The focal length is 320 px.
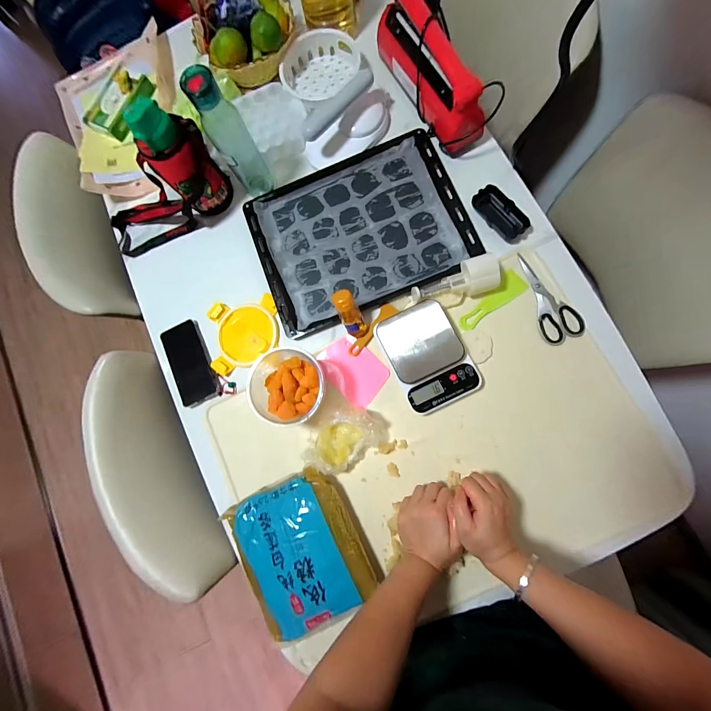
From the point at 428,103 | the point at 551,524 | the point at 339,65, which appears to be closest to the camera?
the point at 551,524

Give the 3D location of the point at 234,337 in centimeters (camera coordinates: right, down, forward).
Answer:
(-23.6, -3.5, 61.7)

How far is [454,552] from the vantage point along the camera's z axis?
17.40 inches

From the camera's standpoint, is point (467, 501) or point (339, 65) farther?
point (339, 65)

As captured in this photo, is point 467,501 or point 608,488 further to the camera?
point 608,488

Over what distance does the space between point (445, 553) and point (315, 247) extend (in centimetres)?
56.5

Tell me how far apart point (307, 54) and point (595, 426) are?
923mm

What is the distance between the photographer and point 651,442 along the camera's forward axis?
0.51 m

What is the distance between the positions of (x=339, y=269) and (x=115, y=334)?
4.568 feet

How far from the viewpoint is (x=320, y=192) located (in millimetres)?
643

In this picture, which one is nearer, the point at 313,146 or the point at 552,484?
the point at 552,484

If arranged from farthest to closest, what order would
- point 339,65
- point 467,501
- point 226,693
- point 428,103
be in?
point 226,693, point 339,65, point 428,103, point 467,501

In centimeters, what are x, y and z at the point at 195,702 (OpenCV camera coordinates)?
(-61.0, 132.3, 121.2)

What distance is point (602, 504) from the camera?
51.4 centimetres

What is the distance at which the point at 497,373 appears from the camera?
55.7 cm

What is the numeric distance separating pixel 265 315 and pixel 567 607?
0.60 metres

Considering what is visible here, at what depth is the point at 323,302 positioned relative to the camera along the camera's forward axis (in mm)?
614

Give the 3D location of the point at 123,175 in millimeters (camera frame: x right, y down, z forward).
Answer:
(-507, -395, 695)

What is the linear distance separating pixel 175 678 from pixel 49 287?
148.5 centimetres

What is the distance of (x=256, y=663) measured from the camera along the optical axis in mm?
1299

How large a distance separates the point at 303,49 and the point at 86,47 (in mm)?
518

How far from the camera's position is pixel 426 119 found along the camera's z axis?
0.62 meters

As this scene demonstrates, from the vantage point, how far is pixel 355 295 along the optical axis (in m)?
0.61
